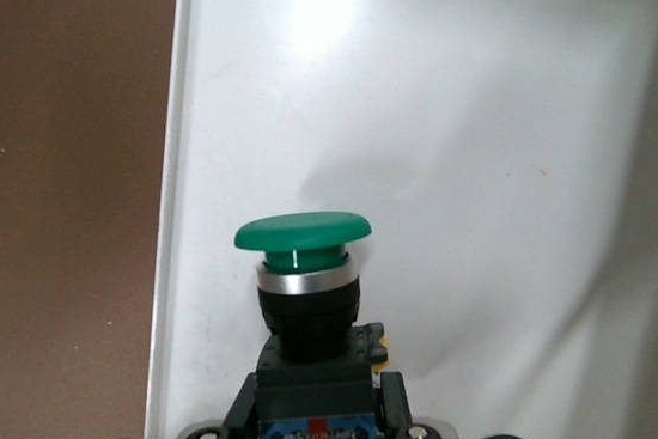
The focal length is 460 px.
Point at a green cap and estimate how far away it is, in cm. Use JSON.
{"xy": [299, 242], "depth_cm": 12.0}
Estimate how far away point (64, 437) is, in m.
0.274
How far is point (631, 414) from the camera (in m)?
0.233
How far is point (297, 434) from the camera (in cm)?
12.4
